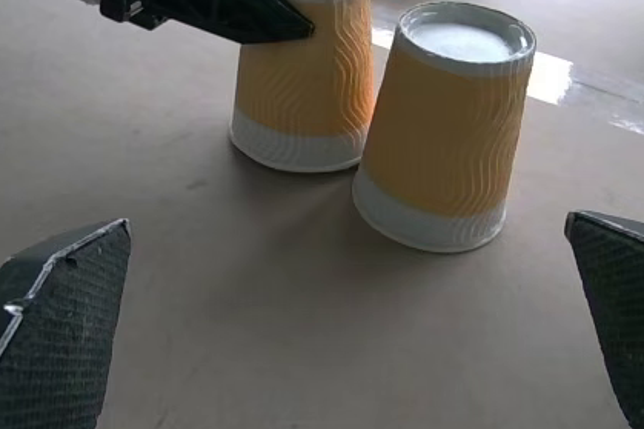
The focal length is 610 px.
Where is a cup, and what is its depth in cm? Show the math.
Position in the image: (434, 172)
Endpoints: (419, 247), (468, 4)
Apparent span = √((468 - 419)² + (247 - 4)²) = 248 px
Actual span ≈ 10.5 cm
Distance = focal length × actual span / apparent span = 610 × 10.5 / 248 = 25.8 cm
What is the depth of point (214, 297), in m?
0.236
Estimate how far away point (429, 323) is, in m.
0.227
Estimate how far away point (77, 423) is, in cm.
7.9
